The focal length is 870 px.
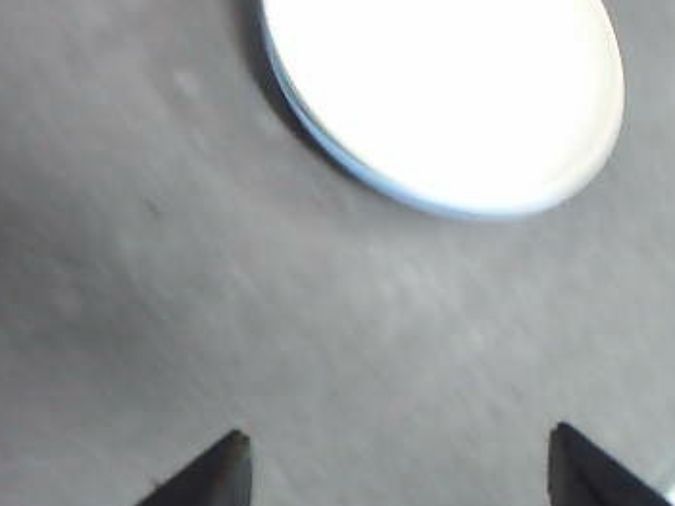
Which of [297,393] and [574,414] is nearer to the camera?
[297,393]

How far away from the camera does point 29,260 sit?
36.9cm

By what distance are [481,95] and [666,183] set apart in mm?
121

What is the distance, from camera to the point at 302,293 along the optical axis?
0.402 metres

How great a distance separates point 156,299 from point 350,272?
90 mm

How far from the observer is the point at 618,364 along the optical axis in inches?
17.22

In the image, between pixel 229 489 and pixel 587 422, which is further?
pixel 587 422

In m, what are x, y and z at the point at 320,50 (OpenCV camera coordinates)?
(-0.009, -0.103, 0.444)

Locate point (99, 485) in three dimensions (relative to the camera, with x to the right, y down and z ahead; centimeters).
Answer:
(-9.2, 9.0, 34.7)

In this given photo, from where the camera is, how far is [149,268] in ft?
1.258

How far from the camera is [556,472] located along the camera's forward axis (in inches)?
4.44

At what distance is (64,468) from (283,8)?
235 mm

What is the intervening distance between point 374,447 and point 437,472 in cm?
3.2

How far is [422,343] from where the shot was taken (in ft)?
1.348

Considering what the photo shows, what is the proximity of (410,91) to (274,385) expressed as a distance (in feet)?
0.567

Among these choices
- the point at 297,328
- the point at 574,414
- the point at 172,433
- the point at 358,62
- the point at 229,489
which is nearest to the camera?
the point at 229,489

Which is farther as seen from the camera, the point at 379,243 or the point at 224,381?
the point at 379,243

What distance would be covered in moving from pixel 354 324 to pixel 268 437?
0.216 ft

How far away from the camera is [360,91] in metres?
0.445

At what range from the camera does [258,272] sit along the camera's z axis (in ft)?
1.309

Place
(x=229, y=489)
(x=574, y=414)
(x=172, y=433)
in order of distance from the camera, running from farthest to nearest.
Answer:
1. (x=574, y=414)
2. (x=172, y=433)
3. (x=229, y=489)

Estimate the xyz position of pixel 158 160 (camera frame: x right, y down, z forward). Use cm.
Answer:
(-8.1, -4.2, 40.3)

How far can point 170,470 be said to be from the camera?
0.358m
